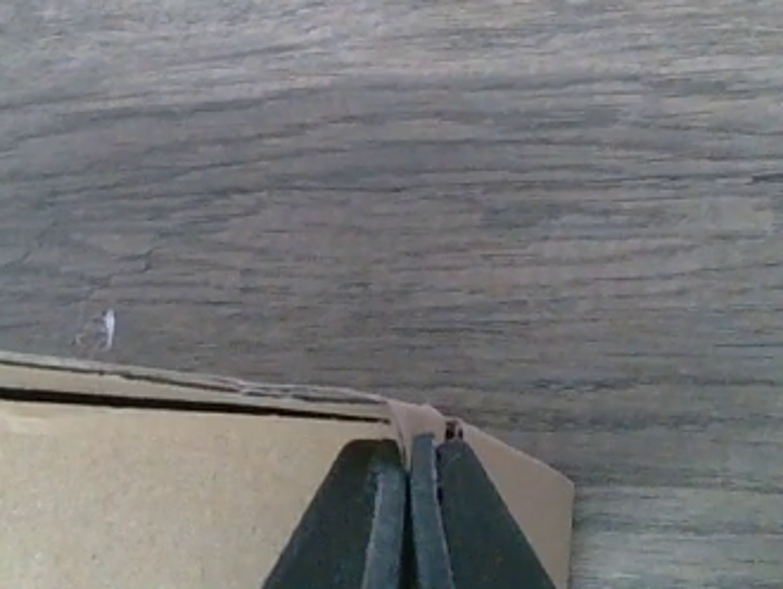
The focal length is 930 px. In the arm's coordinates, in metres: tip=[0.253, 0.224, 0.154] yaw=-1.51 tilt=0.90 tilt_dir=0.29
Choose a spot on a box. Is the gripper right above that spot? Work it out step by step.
Box: pixel (86, 516)
Where the gripper would land: (404, 500)
Offset right in the picture: about -0.044 m
Offset up in the picture: about 0.000 m
Picture right, in the arm's axes = (cos(yaw), sin(yaw)) = (cos(-1.51), sin(-1.51)) = (0.061, -0.998)
Picture up, in the arm's axes = (-sin(yaw), cos(yaw)) = (0.998, 0.061)
Move = offset right * picture right + offset up * picture up = -0.044 * (0.061, -0.998) + 0.000 * (0.998, 0.061) = (-0.003, 0.044) m
Target = tip + move = (0.253, 0.224) + (-0.003, 0.044) = (0.250, 0.268) m
Distance to move = sqrt((-0.003)^2 + 0.044^2) = 0.044 m
Lined up (within 0.02 m)? 0.044 >= 0.02, so no
